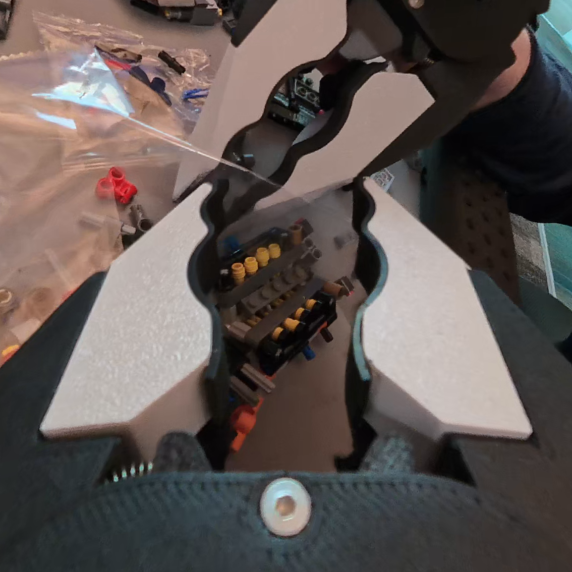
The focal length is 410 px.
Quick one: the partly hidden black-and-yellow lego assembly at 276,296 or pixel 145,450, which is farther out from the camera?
Probably the partly hidden black-and-yellow lego assembly at 276,296.
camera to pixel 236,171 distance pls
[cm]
Roughly 15.1 cm from the viewpoint.
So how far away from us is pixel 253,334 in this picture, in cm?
The camera is 17.5 cm from pixel 253,334.
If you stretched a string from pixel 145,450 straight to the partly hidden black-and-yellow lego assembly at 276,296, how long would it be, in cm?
That's roughly 12.2 cm.
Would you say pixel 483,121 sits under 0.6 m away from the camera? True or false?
True
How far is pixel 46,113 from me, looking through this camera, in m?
About 0.171 m from the camera.
